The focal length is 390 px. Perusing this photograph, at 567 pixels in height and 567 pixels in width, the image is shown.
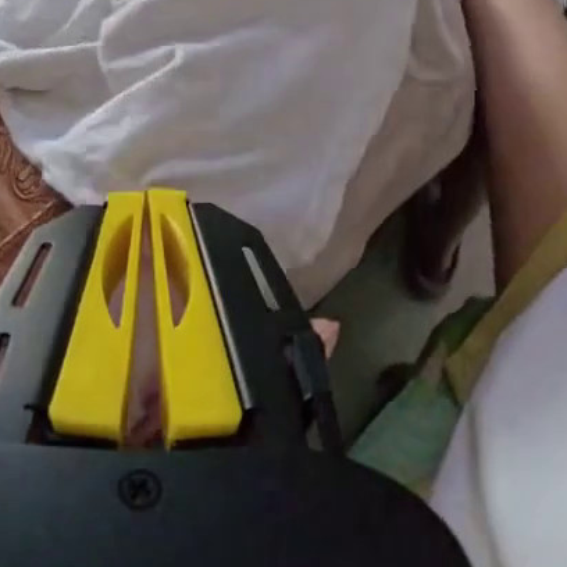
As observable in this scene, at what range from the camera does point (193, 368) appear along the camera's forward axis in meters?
0.076

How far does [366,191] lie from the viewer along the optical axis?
0.394 metres

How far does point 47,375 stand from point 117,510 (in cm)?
3.1

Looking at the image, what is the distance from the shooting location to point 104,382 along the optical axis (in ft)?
0.224

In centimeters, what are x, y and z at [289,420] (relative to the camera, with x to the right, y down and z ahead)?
(0.2, 2.5, 7.4)

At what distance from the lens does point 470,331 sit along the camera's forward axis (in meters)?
0.479

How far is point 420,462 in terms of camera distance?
1.400ft

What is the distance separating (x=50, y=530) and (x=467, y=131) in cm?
55.2

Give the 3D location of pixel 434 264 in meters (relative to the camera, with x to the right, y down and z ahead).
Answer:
(0.372, -0.032, 0.971)

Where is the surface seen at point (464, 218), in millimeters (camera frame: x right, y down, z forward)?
(382, -112, 800)

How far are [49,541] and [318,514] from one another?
0.038m

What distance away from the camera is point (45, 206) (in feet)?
0.854

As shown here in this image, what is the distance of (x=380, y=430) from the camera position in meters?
0.479

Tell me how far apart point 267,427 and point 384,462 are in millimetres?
433

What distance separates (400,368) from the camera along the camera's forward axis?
3.068 feet

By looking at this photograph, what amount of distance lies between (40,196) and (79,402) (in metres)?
0.268

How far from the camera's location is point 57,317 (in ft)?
0.239
